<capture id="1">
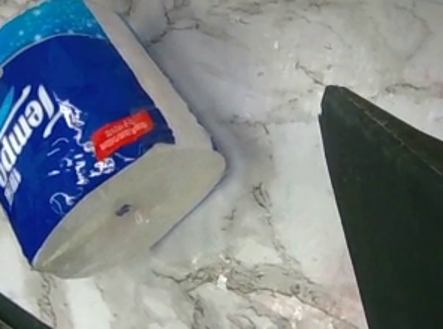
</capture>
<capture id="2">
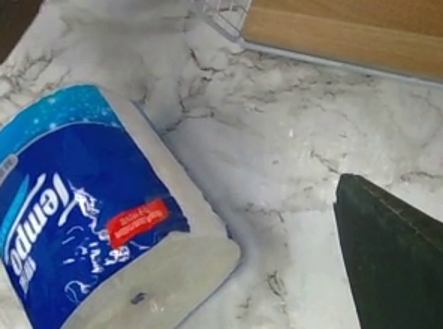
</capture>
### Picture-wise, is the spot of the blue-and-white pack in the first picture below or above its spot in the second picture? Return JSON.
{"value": "above"}

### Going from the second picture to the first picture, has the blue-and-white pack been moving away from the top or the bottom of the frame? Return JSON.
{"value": "the bottom"}

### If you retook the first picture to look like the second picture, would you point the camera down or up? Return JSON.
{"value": "up"}

